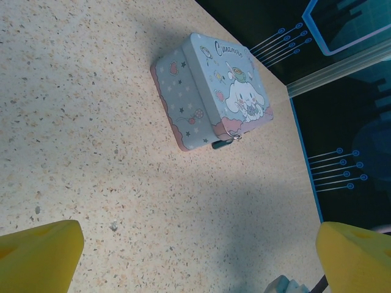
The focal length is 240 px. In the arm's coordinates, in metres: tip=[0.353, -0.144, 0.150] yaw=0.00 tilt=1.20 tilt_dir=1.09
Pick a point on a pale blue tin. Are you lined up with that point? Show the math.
Pale blue tin: at (207, 92)
Going straight down, the gripper lands at: (55, 250)
Gap right in the image ≈ 0.087 m
Gap up in the image ≈ 0.165 m
Image right, in the arm's axes = (cos(yaw), sin(yaw)) = (cos(0.00), sin(0.00)) = (1.000, 0.000)
Image up, in the arm's axes = (-sin(yaw), cos(yaw)) = (0.000, 1.000)
Move = gap right * image right + gap up * image up = 0.087 * (1.000, 0.000) + 0.165 * (0.000, 1.000) = (0.087, 0.165) m
Goal = tip + move = (0.353, -0.144) + (0.087, 0.165) = (0.440, 0.021) m
Distance to move = sqrt(0.087^2 + 0.165^2) = 0.187 m
Lined up (within 0.02 m)? 0.187 >= 0.02, so no
